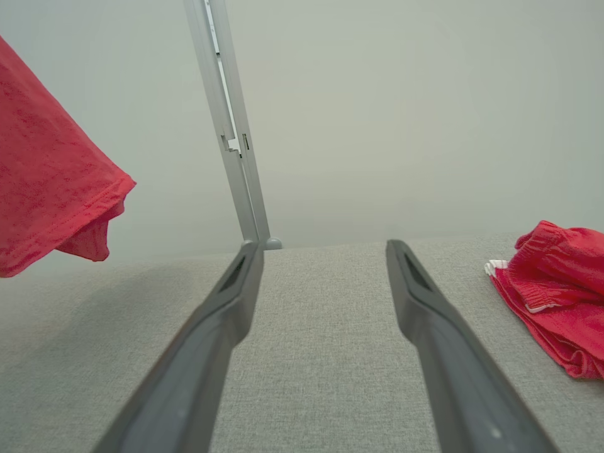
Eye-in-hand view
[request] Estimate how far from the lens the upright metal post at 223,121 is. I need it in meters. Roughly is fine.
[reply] Somewhere near 0.69 meters.
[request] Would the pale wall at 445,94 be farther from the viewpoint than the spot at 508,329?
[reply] yes
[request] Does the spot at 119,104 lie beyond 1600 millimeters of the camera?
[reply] no
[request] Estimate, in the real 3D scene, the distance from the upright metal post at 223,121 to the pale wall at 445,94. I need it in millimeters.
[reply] That's roughly 472 millimeters.
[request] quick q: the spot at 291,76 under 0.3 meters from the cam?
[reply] no
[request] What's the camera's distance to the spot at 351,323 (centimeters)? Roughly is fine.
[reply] It's roughly 29 centimeters from the lens.
